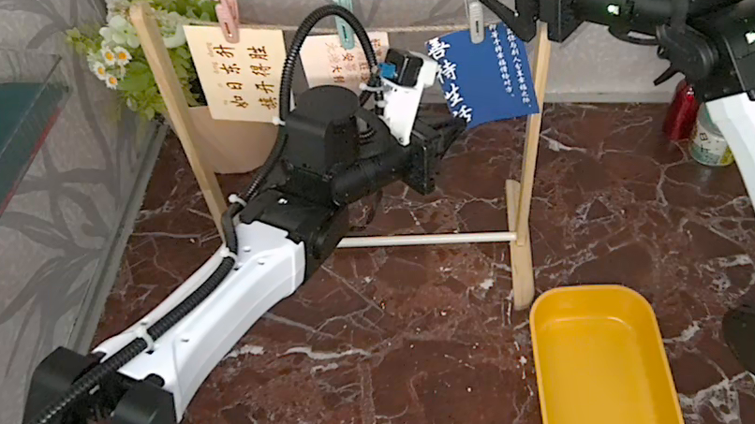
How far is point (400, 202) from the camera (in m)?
1.091
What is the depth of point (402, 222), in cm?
107.5
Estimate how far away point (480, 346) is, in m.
0.934
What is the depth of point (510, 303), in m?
0.975
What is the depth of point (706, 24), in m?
0.508
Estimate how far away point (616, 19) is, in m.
0.592
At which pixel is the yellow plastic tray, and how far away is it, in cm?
(604, 337), 94.5 cm
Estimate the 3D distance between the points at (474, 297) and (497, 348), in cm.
8.4
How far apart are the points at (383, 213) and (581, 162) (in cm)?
34.0
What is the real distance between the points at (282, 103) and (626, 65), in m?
0.776
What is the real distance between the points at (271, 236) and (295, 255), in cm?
2.7
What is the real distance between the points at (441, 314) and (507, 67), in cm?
39.3
